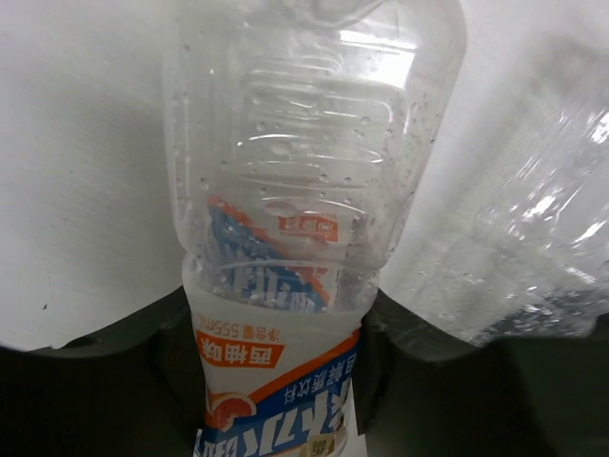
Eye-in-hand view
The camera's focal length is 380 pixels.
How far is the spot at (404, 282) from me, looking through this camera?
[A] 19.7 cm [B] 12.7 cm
[A] 19.7 cm
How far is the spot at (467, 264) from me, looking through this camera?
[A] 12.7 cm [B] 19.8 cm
[B] 19.8 cm
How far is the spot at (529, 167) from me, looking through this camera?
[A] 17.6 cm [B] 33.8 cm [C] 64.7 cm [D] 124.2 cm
[A] 17.6 cm
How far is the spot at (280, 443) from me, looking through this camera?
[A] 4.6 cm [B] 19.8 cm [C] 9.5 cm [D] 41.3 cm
[C] 9.5 cm
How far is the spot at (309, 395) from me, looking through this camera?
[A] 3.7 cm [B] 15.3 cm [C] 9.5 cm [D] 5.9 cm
[C] 9.5 cm
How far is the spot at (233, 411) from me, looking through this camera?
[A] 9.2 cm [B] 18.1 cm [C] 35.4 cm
[A] 9.2 cm
